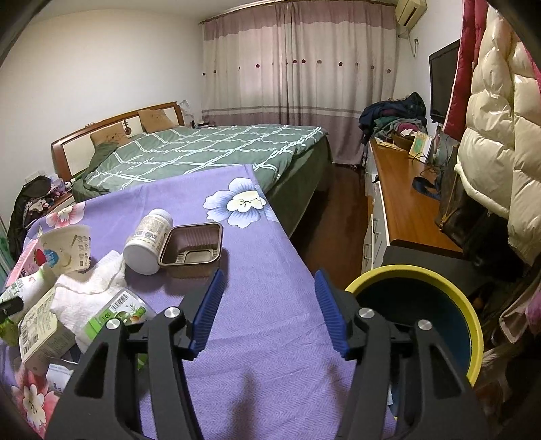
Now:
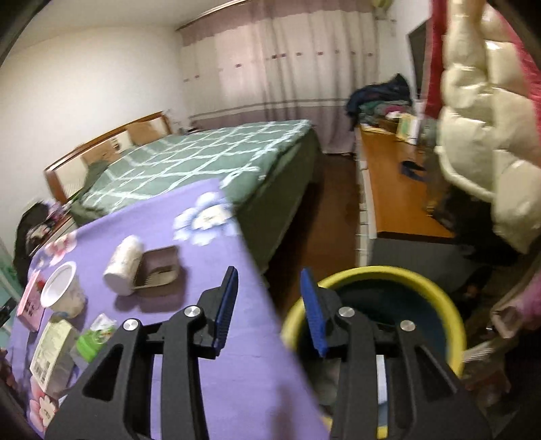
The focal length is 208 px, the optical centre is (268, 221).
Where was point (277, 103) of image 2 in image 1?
[292, 108]
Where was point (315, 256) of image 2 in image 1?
[318, 262]
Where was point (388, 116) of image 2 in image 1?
[402, 132]
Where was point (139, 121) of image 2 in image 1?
[152, 108]
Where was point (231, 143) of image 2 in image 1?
[245, 140]
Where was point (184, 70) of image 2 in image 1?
[203, 64]
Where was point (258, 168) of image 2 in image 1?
[274, 167]
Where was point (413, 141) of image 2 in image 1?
[424, 160]
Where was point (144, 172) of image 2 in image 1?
[154, 158]
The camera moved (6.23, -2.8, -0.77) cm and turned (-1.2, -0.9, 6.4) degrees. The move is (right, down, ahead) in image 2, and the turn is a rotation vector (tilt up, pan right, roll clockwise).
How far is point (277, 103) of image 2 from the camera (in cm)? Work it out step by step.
Same point in image 1: (292, 108)
Lens distortion: too large to triangulate
Depth by eye ≈ 254.9 cm
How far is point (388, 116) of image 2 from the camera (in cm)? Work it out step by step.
Same point in image 1: (402, 132)
Lens distortion: too large to triangulate
Depth by eye ≈ 137.5 cm
